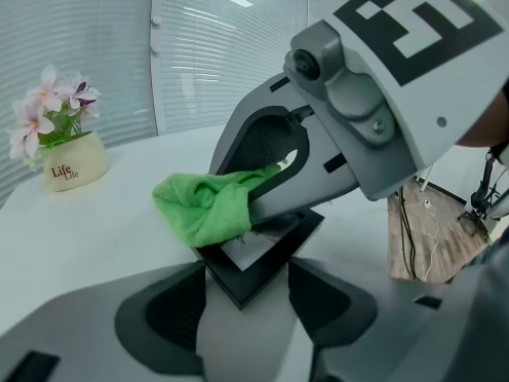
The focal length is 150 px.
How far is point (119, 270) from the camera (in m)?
0.092
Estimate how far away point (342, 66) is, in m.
0.070
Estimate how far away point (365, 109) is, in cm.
6.8
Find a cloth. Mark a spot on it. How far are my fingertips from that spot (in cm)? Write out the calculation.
Where the fingertips would meet: pixel (255, 254), depth ~ 11.0 cm
Cloth: pixel (203, 209), depth ~ 11.8 cm
Ahead = object depth - fingertip depth = 11.8 - 11.0 = 0.8 cm
Right of the fingertips ~ -4.0 cm
Down from the fingertips ~ -3.2 cm
Total distance = sqrt(ahead**2 + right**2 + down**2) = sqrt(0.8**2 + (-4.0)**2 + (-3.2)**2) = 5.2 cm
